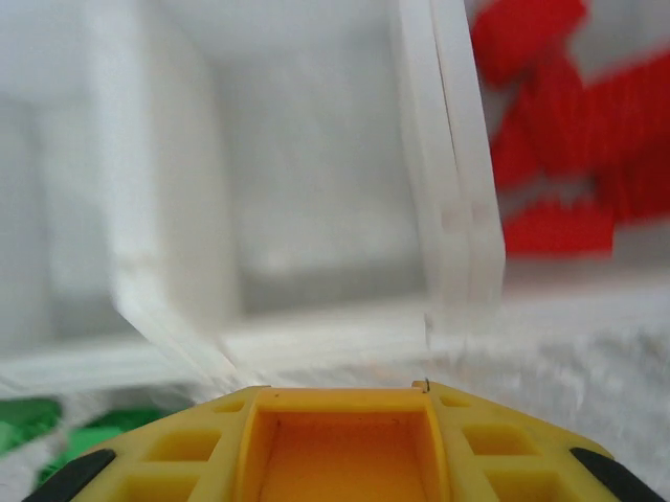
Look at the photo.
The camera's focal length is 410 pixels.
The red bricks located at <544, 158> appears at a camera distance of 16.8cm.
The point at <436, 470> appears at a camera distance of 6.6cm.
The point at <580, 145> appears at a camera distance of 15.5cm.
The point at <484, 350> appears at a camera distance of 21.0cm.
The point at <200, 419> appears at a camera distance of 7.4cm.
